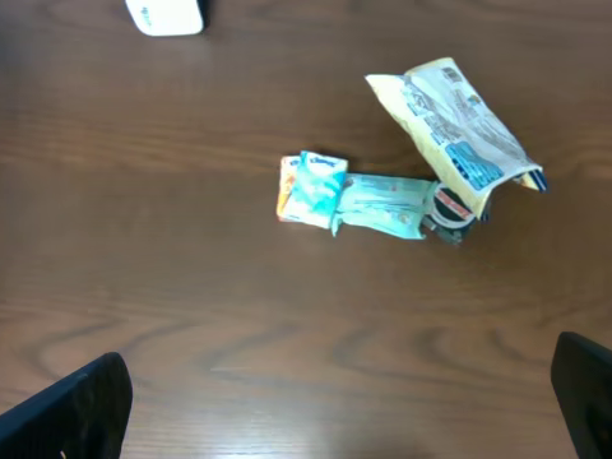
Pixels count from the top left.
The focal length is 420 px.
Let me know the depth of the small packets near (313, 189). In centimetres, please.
43.9 cm.
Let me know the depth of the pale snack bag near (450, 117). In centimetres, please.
45.9 cm.
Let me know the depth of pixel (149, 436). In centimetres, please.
43.3 cm.
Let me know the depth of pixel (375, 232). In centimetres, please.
47.7 cm.
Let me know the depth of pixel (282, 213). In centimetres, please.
45.6 cm.
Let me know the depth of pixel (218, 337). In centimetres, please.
45.6 cm.
